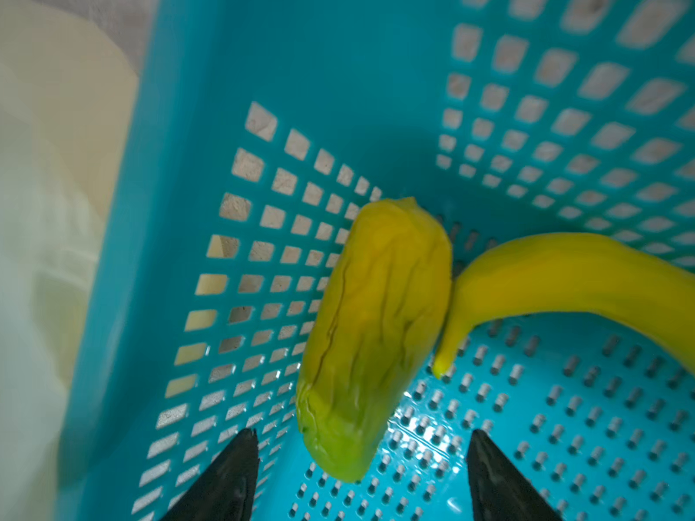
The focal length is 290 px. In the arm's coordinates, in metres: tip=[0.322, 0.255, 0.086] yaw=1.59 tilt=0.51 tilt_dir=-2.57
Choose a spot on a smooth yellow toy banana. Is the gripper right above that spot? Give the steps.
Smooth yellow toy banana: pixel (617, 289)
Where the gripper would land: (379, 407)
Error right in the picture ≈ 0.083 m
Error up in the picture ≈ 0.044 m
Picture right, in the arm's axes = (cos(yaw), sin(yaw)) = (cos(1.59), sin(1.59)) = (-0.019, 1.000)
Picture up, in the arm's axes = (-sin(yaw), cos(yaw)) = (-1.000, -0.019)
Move = error right * picture right + error up * picture up = 0.083 * (-0.019, 1.000) + 0.044 * (-1.000, -0.019) = (-0.046, 0.082) m
Target = tip + move = (0.322, 0.255) + (-0.046, 0.082) = (0.276, 0.337) m
Distance to move = sqrt((-0.046)^2 + 0.082^2) = 0.094 m
Lined up (within 0.02 m)? 0.094 >= 0.02, so no
